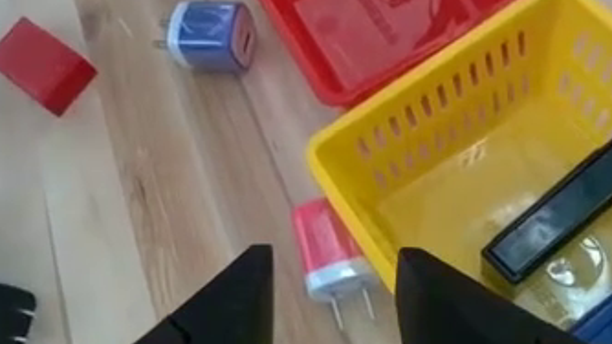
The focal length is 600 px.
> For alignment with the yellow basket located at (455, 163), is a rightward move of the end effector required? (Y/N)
Y
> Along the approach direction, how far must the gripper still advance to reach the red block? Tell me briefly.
The red block: 9.3 inches.
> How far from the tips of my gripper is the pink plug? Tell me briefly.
Close to 4.7 inches.
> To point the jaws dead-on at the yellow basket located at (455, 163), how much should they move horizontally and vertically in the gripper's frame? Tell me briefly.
Shift 2.5 inches right and 1.2 inches down.
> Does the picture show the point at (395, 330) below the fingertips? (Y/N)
Y.
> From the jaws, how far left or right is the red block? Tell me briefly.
Approximately 5.8 inches left.
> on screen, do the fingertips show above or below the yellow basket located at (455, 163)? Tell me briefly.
In the camera image, the fingertips are below the yellow basket located at (455, 163).
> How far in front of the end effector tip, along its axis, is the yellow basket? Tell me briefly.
5.6 inches forward.
